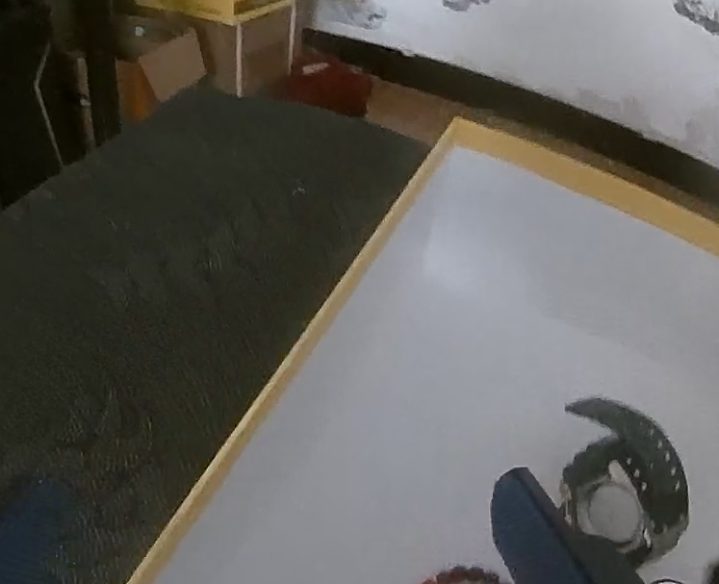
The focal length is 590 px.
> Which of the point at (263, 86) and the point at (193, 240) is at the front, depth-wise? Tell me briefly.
The point at (193, 240) is nearer.
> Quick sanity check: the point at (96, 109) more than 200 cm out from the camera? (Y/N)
N
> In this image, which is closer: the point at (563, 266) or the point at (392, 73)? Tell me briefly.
The point at (563, 266).
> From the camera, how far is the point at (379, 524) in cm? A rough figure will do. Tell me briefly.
Estimated at 25 cm.
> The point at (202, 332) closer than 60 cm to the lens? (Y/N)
Y
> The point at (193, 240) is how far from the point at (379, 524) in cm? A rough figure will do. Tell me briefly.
Looks like 22 cm.
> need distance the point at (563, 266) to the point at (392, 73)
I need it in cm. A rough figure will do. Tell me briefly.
My estimate is 145 cm.
